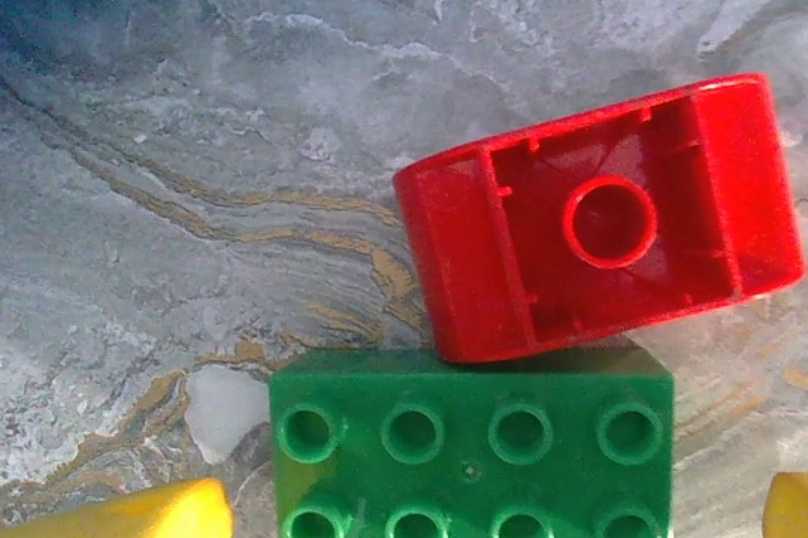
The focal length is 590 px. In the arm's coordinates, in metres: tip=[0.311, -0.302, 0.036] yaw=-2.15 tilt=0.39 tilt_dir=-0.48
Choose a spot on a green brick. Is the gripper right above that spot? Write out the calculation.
Green brick: at (471, 456)
Going straight down, the gripper lands at: (493, 509)
Gap right in the picture ~ -0.004 m
Gap up in the picture ~ 0.009 m
Picture right, in the arm's axes = (cos(yaw), sin(yaw)) = (cos(-2.15), sin(-2.15)) = (-0.547, -0.837)
Picture up, in the arm's axes = (-sin(yaw), cos(yaw)) = (0.837, -0.547)
Move = gap right * picture right + gap up * picture up = -0.004 * (-0.547, -0.837) + 0.009 * (0.837, -0.547) = (0.010, -0.002) m
New position = tip + move = (0.311, -0.302) + (0.010, -0.002) = (0.321, -0.304) m
Distance to move = sqrt(0.010**2 + (-0.002)**2) = 0.010 m
Lined up (within 0.02 m)? 0.010 < 0.02, so yes
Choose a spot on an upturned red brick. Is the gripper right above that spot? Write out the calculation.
Upturned red brick: at (598, 236)
Going straight down, the gripper lands at: (493, 509)
Gap right in the picture ~ 0.016 m
Gap up in the picture ~ 0.044 m
Picture right, in the arm's axes = (cos(yaw), sin(yaw)) = (cos(-2.15), sin(-2.15)) = (-0.547, -0.837)
Picture up, in the arm's axes = (-sin(yaw), cos(yaw)) = (0.837, -0.547)
Move = gap right * picture right + gap up * picture up = 0.016 * (-0.547, -0.837) + 0.044 * (0.837, -0.547) = (0.028, -0.037) m
New position = tip + move = (0.311, -0.302) + (0.028, -0.037) = (0.339, -0.339) m
Distance to move = sqrt(0.028**2 + (-0.037)**2) = 0.046 m
Lined up (within 0.02 m)? 0.046 >= 0.02, so no
